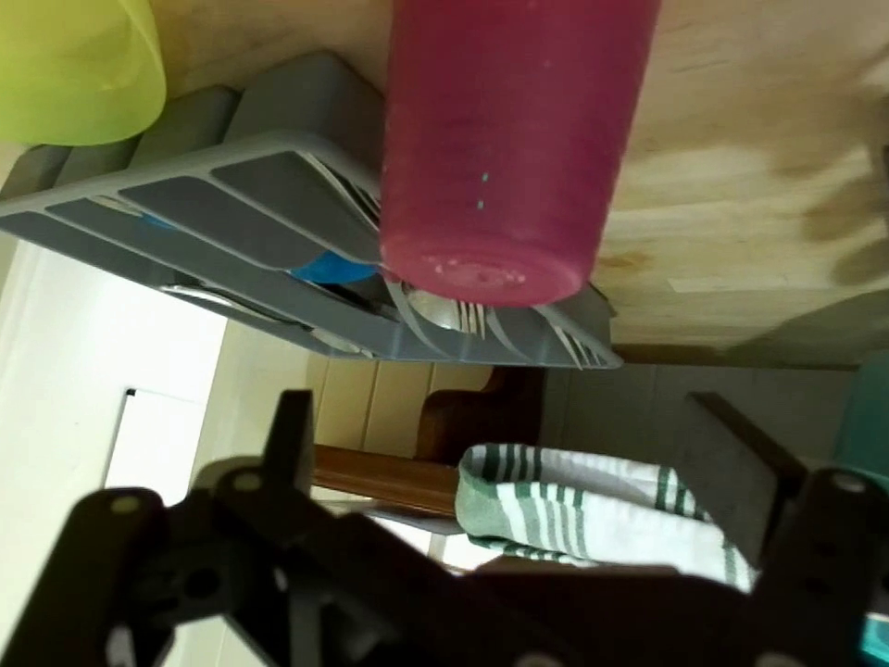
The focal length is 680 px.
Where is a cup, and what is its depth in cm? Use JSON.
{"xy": [510, 140], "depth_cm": 15.4}
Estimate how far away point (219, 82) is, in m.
0.270
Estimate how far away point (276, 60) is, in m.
0.249
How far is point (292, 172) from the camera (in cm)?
27.8
